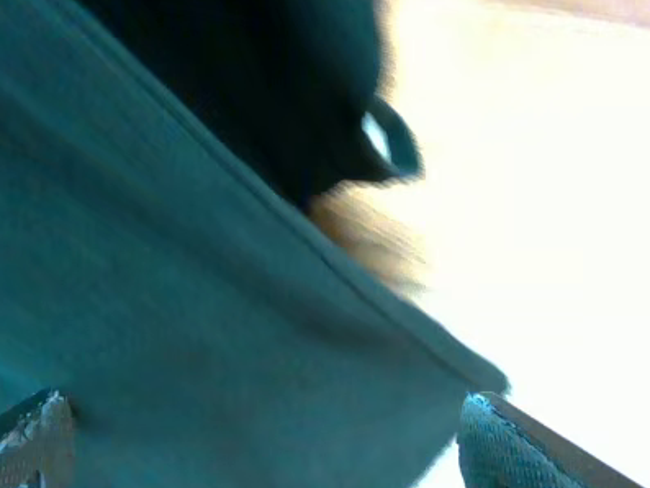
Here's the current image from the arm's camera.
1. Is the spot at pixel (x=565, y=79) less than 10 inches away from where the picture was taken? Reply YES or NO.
NO
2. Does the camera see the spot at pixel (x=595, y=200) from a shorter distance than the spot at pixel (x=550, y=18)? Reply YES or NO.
YES
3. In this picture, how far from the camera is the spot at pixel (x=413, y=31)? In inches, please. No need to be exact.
19 inches
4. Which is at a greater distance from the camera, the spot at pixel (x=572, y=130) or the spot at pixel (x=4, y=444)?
The spot at pixel (x=572, y=130)
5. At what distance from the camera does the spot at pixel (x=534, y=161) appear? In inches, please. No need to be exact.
15 inches
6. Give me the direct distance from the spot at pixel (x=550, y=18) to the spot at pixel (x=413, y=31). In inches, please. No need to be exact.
4 inches
